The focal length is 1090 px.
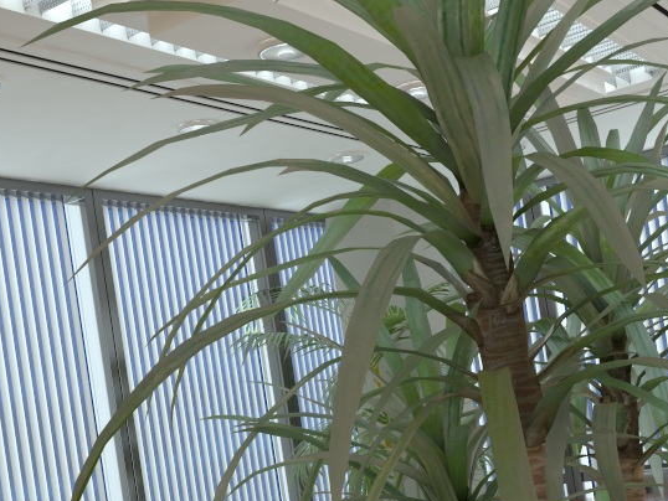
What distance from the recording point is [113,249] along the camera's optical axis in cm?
690

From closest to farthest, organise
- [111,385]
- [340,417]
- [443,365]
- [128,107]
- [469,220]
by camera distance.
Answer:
[340,417]
[469,220]
[128,107]
[111,385]
[443,365]

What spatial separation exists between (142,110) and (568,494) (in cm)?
462

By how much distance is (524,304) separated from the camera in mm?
8617

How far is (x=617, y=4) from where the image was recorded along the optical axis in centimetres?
483

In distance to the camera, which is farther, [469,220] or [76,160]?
[76,160]

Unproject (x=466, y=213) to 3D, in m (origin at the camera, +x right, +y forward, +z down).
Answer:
(0.11, 0.95, -0.03)

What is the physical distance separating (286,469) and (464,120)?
7045 millimetres

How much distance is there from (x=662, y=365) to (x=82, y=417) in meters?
5.93

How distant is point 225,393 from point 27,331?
164cm

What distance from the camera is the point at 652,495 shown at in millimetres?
6091

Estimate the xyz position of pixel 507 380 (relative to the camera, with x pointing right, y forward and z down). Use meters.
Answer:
(0.13, 0.81, 0.10)

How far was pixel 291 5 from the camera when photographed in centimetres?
385

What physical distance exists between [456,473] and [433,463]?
5 cm

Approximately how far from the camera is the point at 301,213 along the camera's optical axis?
3.14 ft

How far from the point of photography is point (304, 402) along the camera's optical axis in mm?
8168

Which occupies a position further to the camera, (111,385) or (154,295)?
(154,295)

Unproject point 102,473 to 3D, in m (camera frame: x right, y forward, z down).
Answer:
(-1.37, 6.45, 1.32)

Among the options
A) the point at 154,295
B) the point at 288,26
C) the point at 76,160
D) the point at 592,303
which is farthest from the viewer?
the point at 154,295

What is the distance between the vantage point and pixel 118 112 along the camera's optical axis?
5337 millimetres

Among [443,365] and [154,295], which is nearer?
[154,295]

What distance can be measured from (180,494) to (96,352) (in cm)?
110

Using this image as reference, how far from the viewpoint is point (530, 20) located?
0.90 metres
